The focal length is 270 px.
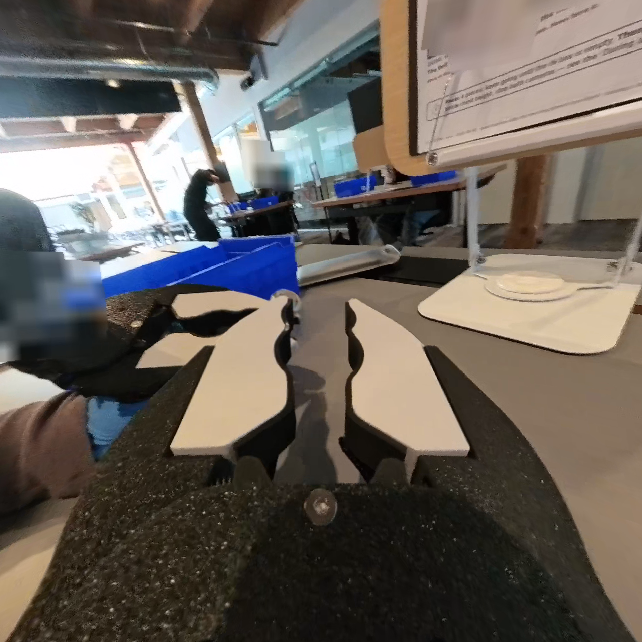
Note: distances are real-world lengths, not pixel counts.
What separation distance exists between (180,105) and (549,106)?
5998 mm

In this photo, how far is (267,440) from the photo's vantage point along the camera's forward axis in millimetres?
68

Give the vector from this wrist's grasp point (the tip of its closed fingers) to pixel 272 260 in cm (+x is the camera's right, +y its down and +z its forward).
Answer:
(-6.4, -7.1, 21.4)

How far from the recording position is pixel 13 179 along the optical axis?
4.339 m

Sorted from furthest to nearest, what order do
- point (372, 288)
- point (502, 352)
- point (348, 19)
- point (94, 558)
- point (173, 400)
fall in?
point (348, 19), point (372, 288), point (502, 352), point (173, 400), point (94, 558)

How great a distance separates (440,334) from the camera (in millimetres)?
278

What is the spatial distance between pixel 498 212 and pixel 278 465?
160.64 inches

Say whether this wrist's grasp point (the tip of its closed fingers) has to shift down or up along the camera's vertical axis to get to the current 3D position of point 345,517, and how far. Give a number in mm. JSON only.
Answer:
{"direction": "down", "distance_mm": 44}

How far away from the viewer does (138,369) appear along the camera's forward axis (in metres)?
0.154

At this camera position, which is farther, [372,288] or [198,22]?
[198,22]

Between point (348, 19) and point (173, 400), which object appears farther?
point (348, 19)

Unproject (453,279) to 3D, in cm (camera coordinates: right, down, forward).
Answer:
(19.0, -5.9, 38.5)

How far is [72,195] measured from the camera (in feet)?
15.873

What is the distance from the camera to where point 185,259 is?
46.8 cm

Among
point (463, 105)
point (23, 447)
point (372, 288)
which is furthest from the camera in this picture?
point (372, 288)

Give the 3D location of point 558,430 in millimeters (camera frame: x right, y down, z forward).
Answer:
(146, 68, 166)

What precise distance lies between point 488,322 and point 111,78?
17.696 feet

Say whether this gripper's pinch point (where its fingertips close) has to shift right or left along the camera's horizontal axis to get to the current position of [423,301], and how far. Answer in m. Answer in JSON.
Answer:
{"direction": "right", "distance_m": 0.130}

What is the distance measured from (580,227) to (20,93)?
21.476ft

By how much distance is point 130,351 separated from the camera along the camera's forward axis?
166 mm

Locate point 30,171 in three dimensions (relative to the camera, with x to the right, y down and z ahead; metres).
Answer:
(-4.845, -2.496, 4.494)

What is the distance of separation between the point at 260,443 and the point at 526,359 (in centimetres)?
24.2

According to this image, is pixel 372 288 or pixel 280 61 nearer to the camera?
pixel 372 288

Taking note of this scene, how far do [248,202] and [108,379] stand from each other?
395.8 cm

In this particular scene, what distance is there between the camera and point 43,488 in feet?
0.628

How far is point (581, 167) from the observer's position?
8.372 feet

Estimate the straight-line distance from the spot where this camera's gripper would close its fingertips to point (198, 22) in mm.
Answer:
5373
